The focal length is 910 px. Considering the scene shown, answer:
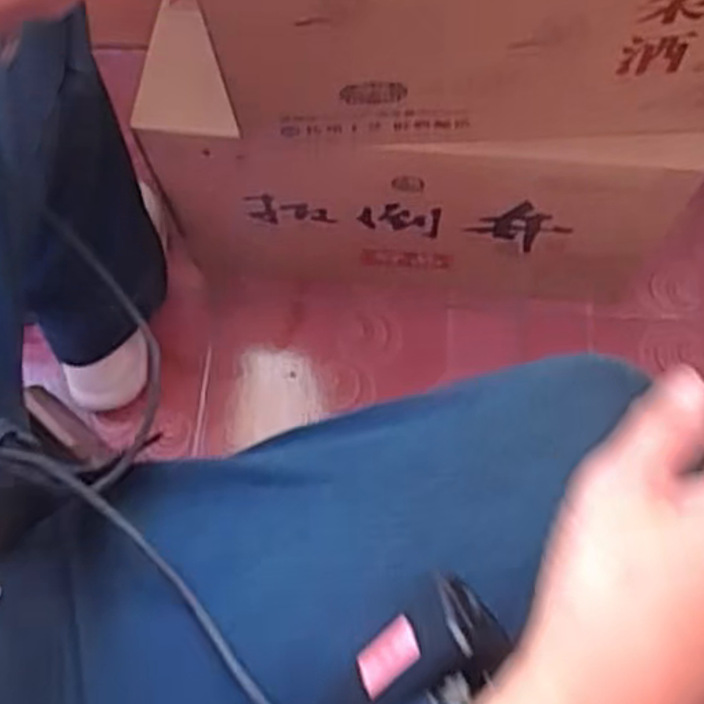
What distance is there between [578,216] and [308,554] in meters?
0.445

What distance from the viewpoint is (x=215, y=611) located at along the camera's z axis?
41.3cm

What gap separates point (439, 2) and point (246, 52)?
0.414 ft

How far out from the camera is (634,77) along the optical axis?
0.596 meters

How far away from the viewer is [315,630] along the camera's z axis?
401mm

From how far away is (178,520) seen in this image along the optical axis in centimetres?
44.5

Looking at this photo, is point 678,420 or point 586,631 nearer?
point 586,631

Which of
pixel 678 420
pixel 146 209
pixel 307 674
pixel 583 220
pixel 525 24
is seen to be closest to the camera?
pixel 678 420

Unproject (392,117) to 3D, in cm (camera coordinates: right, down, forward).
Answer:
(2.9, -16.7, 63.2)

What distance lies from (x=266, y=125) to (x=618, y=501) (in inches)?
17.05

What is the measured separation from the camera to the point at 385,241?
830mm

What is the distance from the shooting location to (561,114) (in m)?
0.633

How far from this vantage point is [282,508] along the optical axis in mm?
433

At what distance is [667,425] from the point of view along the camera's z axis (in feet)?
1.047

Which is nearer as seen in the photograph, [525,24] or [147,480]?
[147,480]

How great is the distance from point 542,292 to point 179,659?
0.589 metres

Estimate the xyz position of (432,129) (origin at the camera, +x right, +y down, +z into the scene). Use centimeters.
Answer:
(5.8, -16.1, 64.6)

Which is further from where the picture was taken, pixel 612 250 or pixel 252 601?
pixel 612 250

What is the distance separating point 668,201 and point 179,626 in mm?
500

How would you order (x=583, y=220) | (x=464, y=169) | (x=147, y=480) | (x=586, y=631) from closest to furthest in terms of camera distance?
(x=586, y=631)
(x=147, y=480)
(x=464, y=169)
(x=583, y=220)

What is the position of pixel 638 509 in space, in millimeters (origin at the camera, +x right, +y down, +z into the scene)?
(88, 47, 293)

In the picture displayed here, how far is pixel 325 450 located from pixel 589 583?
186 millimetres

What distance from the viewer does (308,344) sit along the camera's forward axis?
0.951 metres
